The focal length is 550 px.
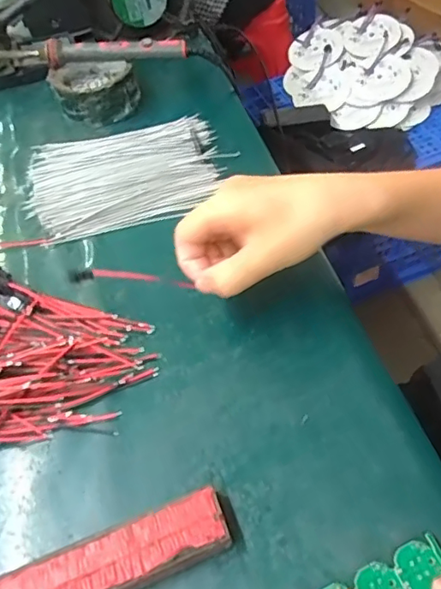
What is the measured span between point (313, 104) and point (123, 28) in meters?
0.557

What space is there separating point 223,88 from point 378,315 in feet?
2.580

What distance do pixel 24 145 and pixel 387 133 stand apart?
2.328 feet

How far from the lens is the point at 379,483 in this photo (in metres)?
0.313

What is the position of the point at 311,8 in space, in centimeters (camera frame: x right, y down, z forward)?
(33.7, -106.4, 193.3)

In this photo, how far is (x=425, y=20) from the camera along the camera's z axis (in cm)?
110.8

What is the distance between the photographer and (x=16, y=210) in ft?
1.550

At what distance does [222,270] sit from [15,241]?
0.204 m

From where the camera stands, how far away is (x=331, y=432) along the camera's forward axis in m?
0.331

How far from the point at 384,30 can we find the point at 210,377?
0.983 metres

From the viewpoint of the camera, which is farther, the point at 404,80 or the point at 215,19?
the point at 215,19

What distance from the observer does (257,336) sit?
1.240 ft

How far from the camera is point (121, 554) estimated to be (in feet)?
0.963

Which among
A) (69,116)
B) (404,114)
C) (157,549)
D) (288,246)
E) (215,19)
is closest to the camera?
(157,549)

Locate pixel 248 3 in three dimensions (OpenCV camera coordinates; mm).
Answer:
(63, -655, 1175)

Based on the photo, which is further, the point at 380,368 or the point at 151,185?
the point at 151,185

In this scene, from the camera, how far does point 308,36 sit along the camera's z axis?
3.724 ft

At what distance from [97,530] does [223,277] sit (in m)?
0.154

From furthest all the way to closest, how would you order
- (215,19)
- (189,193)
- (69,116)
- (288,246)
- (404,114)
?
(215,19)
(404,114)
(69,116)
(189,193)
(288,246)

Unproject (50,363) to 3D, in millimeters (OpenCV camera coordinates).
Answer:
(-109, 43, 366)

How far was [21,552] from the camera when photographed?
0.317 meters

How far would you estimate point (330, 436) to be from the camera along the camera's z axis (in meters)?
0.330
